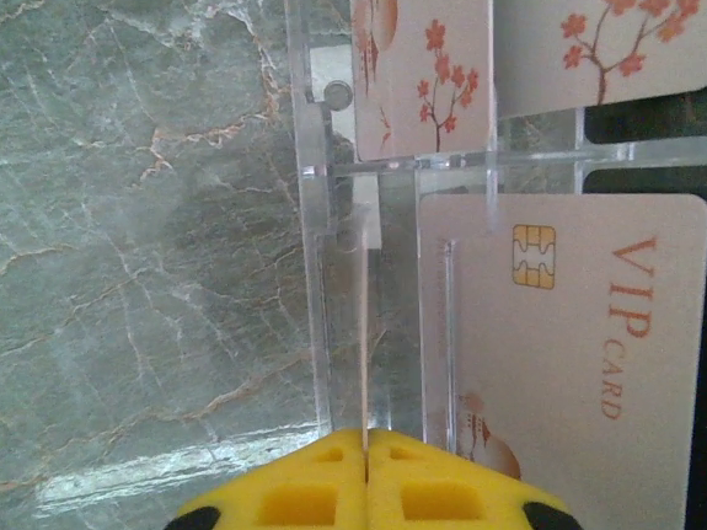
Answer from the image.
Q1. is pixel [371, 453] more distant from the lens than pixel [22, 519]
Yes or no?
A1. No.

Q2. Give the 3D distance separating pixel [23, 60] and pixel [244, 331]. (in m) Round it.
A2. About 0.08m.

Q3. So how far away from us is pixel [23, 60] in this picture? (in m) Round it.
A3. About 0.11m.

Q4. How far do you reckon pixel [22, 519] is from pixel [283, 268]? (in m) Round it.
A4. About 0.10m.

